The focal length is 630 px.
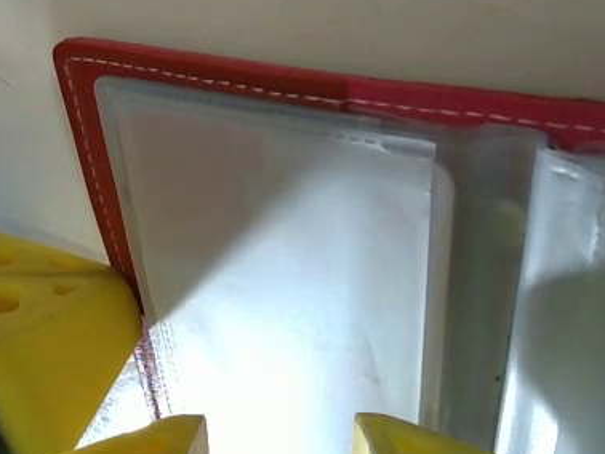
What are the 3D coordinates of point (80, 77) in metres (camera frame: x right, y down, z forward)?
(-0.040, -0.027, 0.112)

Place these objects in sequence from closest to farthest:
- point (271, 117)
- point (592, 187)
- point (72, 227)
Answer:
1. point (592, 187)
2. point (271, 117)
3. point (72, 227)

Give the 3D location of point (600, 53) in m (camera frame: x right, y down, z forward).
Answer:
(0.031, -0.018, 0.067)

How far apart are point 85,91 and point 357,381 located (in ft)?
0.232

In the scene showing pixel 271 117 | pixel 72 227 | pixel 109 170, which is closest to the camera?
pixel 271 117

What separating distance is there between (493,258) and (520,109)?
0.063ft

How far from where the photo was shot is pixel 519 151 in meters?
0.074

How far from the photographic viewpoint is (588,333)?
0.079m

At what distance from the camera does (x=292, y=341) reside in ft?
0.364

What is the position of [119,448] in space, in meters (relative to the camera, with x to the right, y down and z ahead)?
(-0.023, 0.028, 0.077)

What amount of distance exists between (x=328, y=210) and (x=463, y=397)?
0.034m

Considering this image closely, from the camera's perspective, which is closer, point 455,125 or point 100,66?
point 455,125

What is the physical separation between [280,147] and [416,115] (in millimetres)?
22

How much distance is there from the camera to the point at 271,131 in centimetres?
9.2

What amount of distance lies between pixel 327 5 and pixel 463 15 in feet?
0.060

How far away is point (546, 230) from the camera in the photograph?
0.075m

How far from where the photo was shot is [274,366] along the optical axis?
0.117 metres

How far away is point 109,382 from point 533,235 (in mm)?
89

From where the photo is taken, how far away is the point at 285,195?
96mm

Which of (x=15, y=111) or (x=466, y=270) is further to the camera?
(x=15, y=111)

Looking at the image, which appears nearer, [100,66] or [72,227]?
[100,66]

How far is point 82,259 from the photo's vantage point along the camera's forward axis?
13.3 cm

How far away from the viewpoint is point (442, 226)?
83mm
